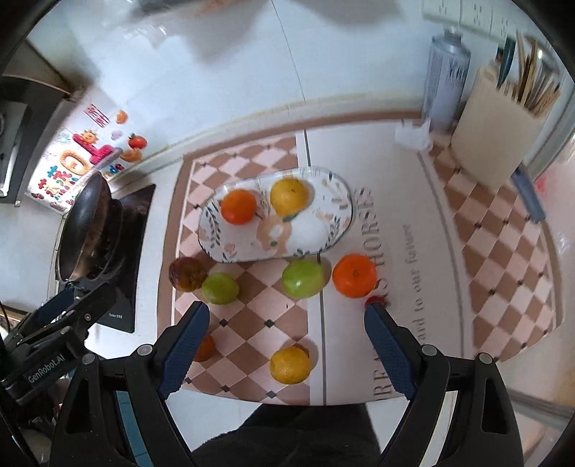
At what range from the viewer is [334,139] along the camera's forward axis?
16.60 inches

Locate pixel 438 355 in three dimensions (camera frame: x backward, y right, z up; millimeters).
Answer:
(-65, 60, -44)

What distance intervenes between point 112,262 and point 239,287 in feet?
1.23

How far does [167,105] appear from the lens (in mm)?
380

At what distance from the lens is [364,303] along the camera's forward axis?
310 mm

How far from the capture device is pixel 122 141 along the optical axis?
17.31 inches

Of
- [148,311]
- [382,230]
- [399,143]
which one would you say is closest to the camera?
[382,230]

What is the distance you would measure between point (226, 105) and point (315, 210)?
1.035 feet

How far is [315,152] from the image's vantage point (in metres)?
0.42

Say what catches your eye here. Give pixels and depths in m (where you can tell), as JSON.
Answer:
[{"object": "yellow fruit", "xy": [290, 365], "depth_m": 0.262}, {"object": "dark brown fruit", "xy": [187, 274], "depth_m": 0.352}, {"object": "small red fruit", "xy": [374, 300]}, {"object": "grey bottle", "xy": [446, 75]}, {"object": "cream utensil holder", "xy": [496, 129]}, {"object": "black pan", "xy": [86, 226]}]

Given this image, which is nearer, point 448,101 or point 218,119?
point 448,101

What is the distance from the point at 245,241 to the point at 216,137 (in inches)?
11.82

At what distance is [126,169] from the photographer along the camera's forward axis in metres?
0.55

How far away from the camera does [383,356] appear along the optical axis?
0.09 meters

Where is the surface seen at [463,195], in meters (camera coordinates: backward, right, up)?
(-0.311, 0.332, 0.092)

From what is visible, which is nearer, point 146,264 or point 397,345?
point 397,345

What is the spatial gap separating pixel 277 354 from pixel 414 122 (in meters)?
0.53

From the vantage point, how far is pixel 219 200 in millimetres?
420
